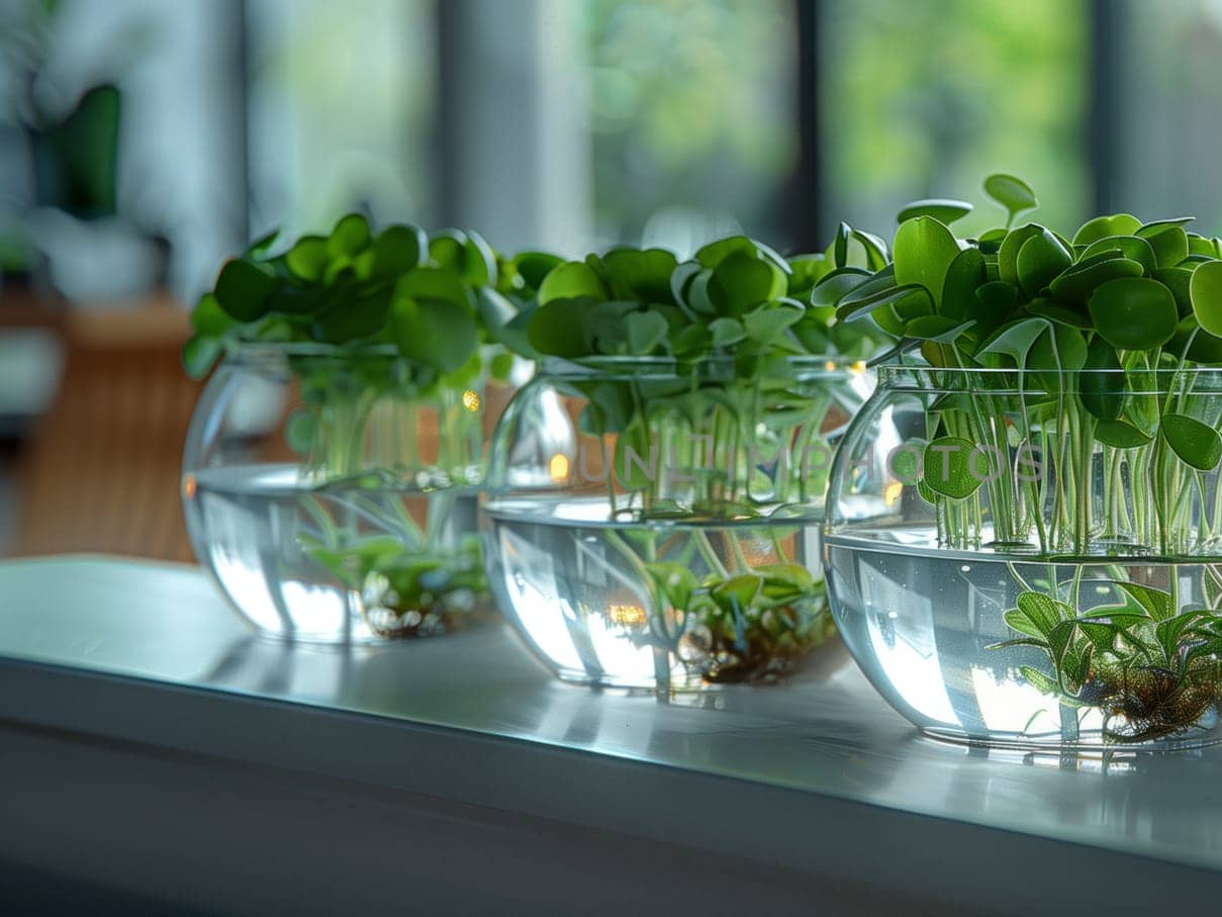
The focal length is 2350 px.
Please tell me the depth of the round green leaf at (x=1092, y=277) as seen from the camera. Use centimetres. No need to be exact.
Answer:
about 68 centimetres
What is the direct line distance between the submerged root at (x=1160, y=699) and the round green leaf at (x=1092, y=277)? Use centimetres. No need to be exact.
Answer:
about 13 centimetres
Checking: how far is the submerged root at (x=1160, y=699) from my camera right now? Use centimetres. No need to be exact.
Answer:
about 71 centimetres
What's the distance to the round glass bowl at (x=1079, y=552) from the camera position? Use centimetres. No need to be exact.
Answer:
about 70 centimetres
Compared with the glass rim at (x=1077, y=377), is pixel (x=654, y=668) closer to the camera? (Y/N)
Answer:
N
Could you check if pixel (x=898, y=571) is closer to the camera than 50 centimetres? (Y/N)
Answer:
N
